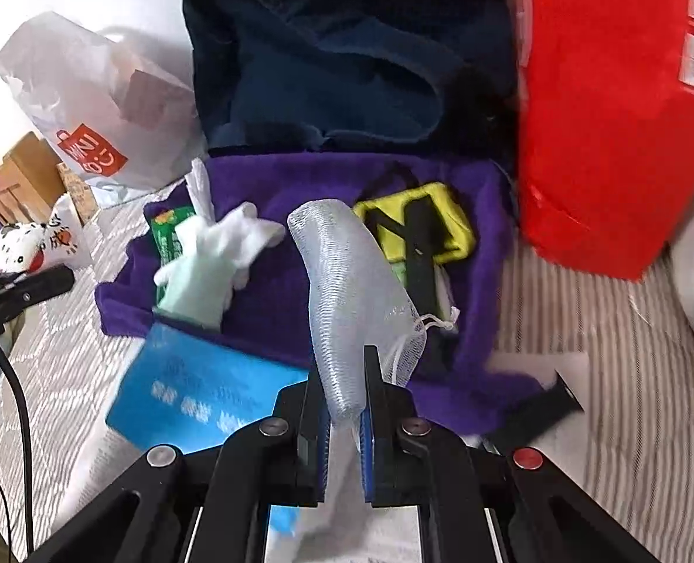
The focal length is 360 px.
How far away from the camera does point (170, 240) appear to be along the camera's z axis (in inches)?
12.87

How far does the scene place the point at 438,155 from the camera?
0.292 metres

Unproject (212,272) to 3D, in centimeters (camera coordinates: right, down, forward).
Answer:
(-10.6, -0.6, 27.1)

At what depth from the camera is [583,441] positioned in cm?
17.1

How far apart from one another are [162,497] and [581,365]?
236 mm

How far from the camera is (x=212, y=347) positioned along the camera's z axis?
0.208 meters

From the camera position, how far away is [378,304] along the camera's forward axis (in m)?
0.138

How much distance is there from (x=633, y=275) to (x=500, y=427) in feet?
0.537

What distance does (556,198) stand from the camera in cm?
20.1

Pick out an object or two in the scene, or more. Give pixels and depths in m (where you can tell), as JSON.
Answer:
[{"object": "sock", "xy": [214, 247], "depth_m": 0.272}, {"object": "white mesh pouch", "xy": [355, 288]}]

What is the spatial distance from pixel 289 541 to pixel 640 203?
30.3 cm

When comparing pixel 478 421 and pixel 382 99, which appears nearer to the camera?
pixel 478 421

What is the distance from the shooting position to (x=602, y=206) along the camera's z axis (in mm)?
185

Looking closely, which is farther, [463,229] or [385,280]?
[463,229]

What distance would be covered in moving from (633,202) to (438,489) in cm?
21.6

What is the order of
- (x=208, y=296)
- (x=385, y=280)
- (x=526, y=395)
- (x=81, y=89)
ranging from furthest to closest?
(x=81, y=89) → (x=208, y=296) → (x=526, y=395) → (x=385, y=280)

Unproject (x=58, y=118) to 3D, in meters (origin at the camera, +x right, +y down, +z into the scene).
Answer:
(-0.346, -0.190, 0.295)

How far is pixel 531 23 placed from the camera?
16.0cm
